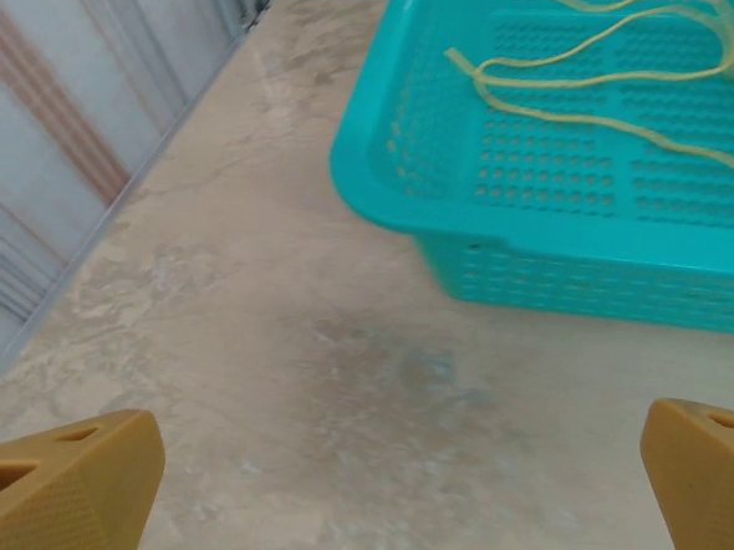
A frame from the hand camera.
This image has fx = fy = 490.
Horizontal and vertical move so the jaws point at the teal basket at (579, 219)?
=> Right by 0.052 m, up by 0.018 m.
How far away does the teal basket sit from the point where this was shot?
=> 0.139 m.
